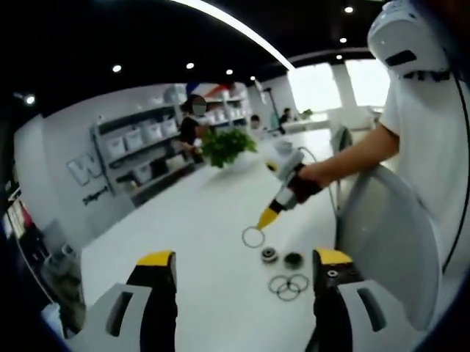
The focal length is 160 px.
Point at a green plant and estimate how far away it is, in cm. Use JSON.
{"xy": [222, 146], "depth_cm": 91.2}
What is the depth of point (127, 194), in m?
0.991
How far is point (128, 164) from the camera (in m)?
2.078
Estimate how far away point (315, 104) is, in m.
4.117
